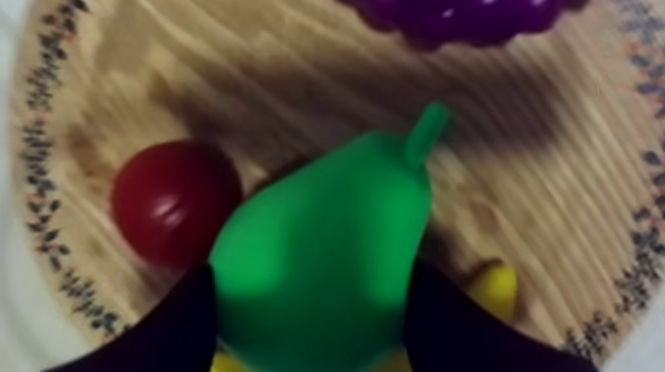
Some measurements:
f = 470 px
The surface at (x=89, y=318) sits deeper in the scene than the surface at (x=598, y=173), by 0.047 m.
The z-distance from the camera to the surface at (x=461, y=147) is 0.187 m.
In this image, the depth of the surface at (x=98, y=327) is roughly 0.222 m.
As for the surface at (x=620, y=38) and the surface at (x=661, y=326), the farther away is the surface at (x=661, y=326).
The surface at (x=634, y=120) lies at roughly 0.166 m from the camera.
A string stretched from the surface at (x=461, y=147) to the surface at (x=98, y=327) would measure 0.204 m.
